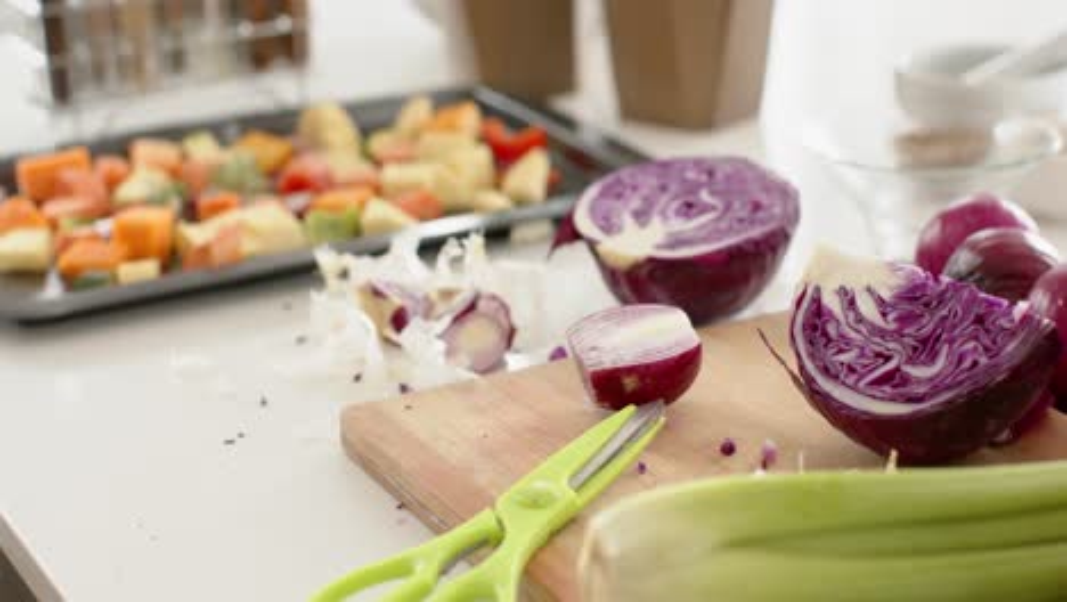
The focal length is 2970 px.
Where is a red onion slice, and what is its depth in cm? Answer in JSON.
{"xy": [634, 354], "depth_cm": 158.7}
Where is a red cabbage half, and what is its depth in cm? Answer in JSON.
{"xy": [689, 231], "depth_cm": 171.9}
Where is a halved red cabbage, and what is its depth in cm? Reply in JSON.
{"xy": [915, 356], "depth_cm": 150.6}
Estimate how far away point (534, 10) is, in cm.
226.7
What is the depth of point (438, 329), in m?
1.71
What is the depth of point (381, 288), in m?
1.74
